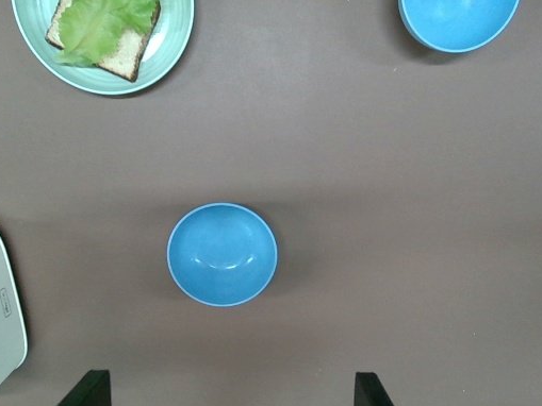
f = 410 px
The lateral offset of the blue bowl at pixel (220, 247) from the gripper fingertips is 4.3 cm to the left.
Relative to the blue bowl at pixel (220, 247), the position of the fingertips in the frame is lower.
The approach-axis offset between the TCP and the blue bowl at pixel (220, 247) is 38.3 cm.
